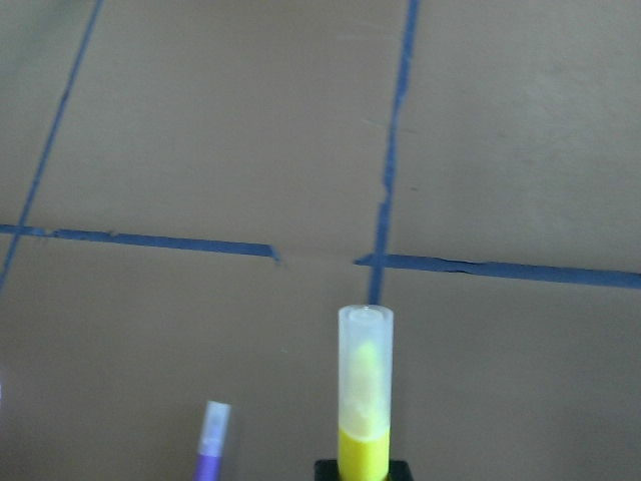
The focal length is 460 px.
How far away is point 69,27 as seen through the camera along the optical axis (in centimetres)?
58.7

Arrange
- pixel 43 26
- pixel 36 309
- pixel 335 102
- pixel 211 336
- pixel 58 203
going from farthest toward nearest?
pixel 43 26 → pixel 58 203 → pixel 36 309 → pixel 335 102 → pixel 211 336

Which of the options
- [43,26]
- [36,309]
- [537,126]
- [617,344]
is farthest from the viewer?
[43,26]

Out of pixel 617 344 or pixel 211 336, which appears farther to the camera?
pixel 211 336

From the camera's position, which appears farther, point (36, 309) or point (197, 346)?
point (36, 309)

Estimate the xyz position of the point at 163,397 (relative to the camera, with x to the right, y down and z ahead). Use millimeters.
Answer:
(-126, 126, 368)

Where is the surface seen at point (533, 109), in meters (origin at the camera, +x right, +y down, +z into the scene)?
(0.156, -0.095, 0.342)

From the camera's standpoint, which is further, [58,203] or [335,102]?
[58,203]

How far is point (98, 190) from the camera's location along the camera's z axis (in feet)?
1.546

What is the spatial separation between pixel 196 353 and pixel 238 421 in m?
0.066

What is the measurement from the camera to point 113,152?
482 mm

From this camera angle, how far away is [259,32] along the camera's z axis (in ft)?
1.529

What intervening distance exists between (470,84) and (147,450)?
1.250 ft

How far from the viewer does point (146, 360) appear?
385mm

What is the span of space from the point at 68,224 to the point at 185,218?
0.469 feet

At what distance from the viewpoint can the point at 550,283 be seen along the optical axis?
0.981 feet

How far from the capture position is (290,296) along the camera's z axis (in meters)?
0.359

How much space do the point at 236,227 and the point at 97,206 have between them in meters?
0.167

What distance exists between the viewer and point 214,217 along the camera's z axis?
40.9cm

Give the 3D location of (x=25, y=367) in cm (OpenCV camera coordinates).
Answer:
(-27.5, 11.9, 42.8)

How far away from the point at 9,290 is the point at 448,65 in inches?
18.58

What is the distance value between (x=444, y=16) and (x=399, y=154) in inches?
5.27

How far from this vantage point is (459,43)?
38.2 centimetres
